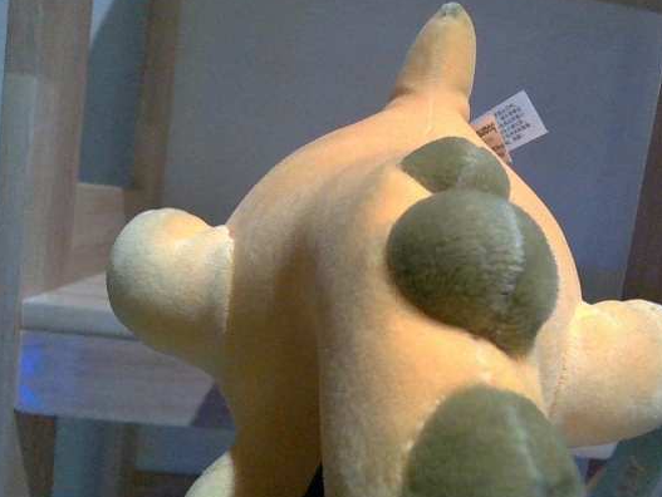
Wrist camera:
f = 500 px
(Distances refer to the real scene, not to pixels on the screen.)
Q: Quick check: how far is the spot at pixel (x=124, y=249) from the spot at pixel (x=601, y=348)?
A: ~14.0 centimetres
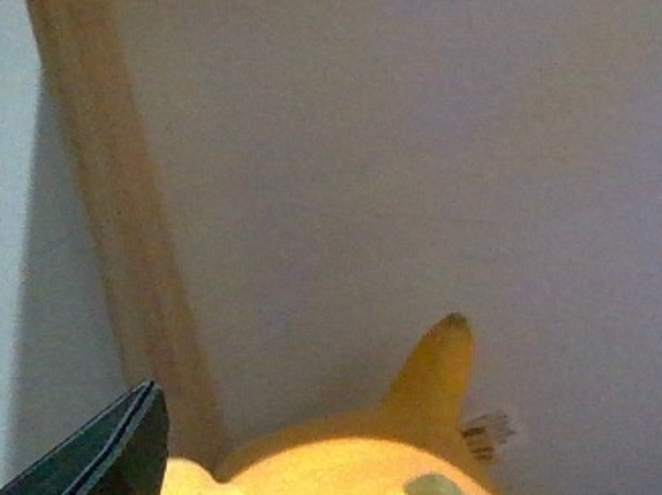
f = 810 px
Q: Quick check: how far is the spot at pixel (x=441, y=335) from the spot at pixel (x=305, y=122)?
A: ~14.3 centimetres
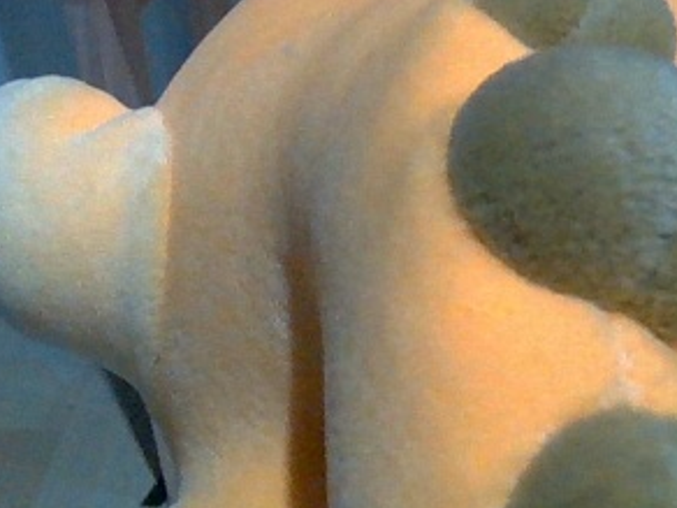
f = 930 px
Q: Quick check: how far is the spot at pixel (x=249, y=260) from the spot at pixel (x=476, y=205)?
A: ~5.3 centimetres
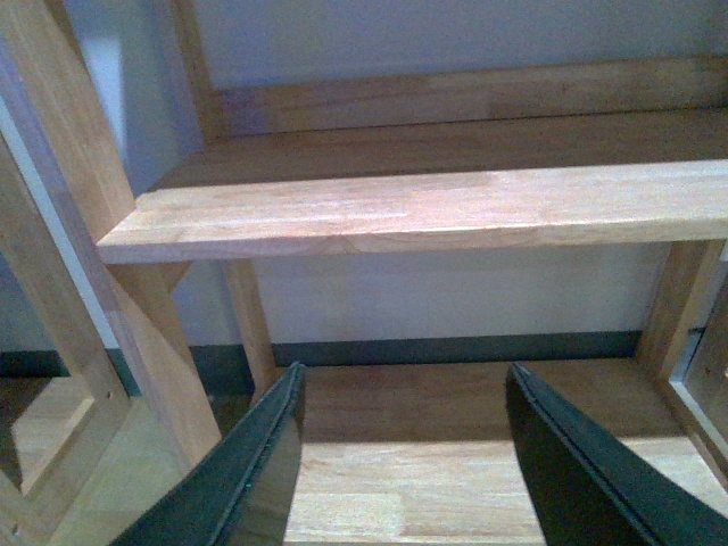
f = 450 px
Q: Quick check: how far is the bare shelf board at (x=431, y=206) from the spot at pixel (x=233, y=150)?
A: ~27.0 centimetres
